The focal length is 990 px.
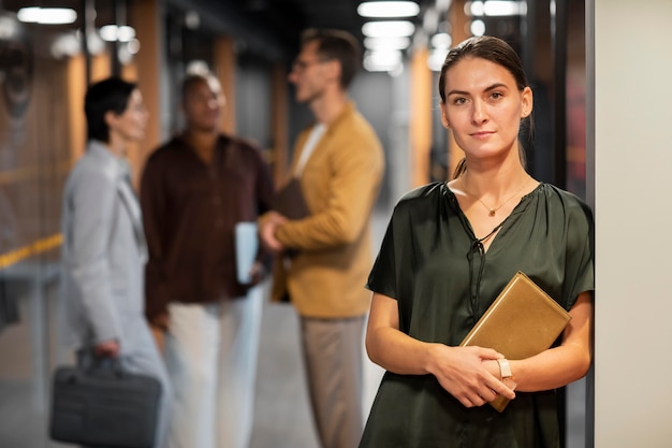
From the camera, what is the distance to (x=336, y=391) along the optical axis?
379 centimetres

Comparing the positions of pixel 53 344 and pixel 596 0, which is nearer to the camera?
pixel 596 0

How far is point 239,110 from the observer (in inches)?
495

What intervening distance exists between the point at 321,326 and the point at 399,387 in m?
1.88

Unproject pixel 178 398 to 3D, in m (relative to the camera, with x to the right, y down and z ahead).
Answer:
(-0.67, 0.74, 4.21)

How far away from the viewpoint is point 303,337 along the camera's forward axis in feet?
12.6

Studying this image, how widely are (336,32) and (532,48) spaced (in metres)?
0.76

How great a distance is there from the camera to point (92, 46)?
18.1ft

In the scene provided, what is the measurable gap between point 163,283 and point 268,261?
0.50m

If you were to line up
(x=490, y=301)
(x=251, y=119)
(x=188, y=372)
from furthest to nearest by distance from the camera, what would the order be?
(x=251, y=119) → (x=188, y=372) → (x=490, y=301)

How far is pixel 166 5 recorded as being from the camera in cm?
722

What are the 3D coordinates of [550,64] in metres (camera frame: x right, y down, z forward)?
(0.77, -0.57, 3.56)

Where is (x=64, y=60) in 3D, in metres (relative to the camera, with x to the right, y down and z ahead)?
(-1.37, -0.82, 5.01)

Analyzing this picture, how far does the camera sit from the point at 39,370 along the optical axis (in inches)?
182

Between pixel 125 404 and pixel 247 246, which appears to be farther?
pixel 247 246

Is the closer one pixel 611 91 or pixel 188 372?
pixel 611 91

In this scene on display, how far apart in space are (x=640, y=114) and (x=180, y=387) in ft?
9.17

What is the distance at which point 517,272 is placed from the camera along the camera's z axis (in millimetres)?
1774

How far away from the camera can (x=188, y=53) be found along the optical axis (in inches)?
331

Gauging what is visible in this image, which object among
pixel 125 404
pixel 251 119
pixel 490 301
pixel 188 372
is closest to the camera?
pixel 490 301

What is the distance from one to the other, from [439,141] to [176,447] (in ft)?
17.8

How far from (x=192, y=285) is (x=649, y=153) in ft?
8.76

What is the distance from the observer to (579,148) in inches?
141
